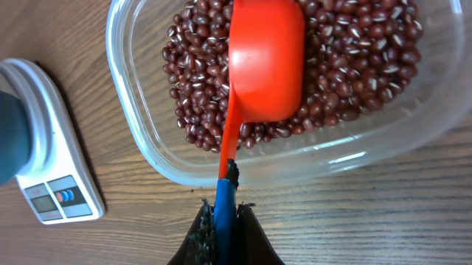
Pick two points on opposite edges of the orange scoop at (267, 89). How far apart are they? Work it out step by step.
True size ≈ 3.4 cm
Opposite edges: (230, 87), (301, 92)
Size in pixels = √((301 − 230)² + (92 − 87)²) = 71 px
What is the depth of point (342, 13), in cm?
10.8
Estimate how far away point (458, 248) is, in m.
0.142
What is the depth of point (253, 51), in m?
0.103
